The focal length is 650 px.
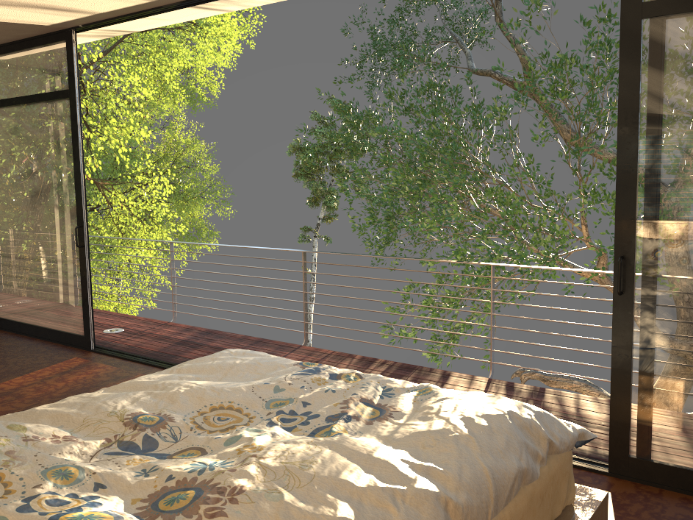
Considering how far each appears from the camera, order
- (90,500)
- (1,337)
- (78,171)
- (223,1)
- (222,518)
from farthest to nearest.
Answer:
(1,337) > (78,171) > (223,1) > (90,500) > (222,518)

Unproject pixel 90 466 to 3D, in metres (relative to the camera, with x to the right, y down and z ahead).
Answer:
(-0.65, 0.52, 1.70)

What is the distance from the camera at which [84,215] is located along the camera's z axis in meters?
5.20

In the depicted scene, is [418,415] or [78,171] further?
[78,171]

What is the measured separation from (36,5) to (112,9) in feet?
1.71

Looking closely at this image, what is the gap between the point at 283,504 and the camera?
1.47 m

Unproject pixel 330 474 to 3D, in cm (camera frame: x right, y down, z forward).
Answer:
(-4, 52, 160)

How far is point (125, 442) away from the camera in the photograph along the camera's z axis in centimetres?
194

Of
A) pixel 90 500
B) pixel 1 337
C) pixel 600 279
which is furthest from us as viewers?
pixel 600 279

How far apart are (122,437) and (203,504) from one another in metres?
0.58

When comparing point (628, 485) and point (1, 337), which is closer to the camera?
point (628, 485)

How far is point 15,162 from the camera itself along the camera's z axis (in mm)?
5719

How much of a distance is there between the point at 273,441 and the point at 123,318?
5030 millimetres

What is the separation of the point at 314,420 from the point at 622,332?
1485 millimetres

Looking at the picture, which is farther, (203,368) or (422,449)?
(203,368)

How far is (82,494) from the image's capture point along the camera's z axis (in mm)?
1574

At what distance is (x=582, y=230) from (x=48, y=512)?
327 inches

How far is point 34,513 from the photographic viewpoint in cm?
143

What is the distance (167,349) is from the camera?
17.3ft

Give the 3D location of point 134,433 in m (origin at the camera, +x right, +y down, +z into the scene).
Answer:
(-0.62, 0.51, 1.98)

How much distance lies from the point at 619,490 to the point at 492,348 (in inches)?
64.9

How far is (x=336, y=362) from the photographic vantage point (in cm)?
478

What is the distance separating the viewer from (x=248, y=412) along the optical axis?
220 centimetres
